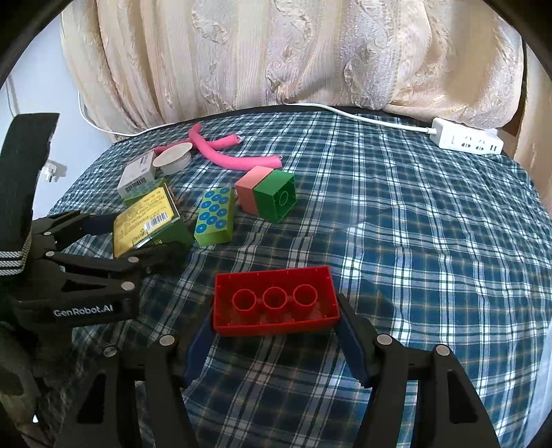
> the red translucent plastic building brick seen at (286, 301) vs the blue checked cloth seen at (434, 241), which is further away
Of the red translucent plastic building brick seen at (286, 301) and the blue checked cloth seen at (434, 241), the more distant from the viewpoint is the blue checked cloth.
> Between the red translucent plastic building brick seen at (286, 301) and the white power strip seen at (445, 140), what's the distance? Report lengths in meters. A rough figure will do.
The actual distance between the red translucent plastic building brick seen at (286, 301) and the white power strip seen at (445, 140) is close to 0.34 meters.
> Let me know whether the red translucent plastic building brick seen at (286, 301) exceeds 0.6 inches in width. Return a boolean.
true
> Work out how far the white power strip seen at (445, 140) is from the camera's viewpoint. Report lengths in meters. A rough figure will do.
The white power strip seen at (445, 140) lies at roughly 0.22 meters from the camera.
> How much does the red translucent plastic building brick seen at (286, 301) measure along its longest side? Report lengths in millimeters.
The real-world length of the red translucent plastic building brick seen at (286, 301) comes to approximately 63 millimeters.
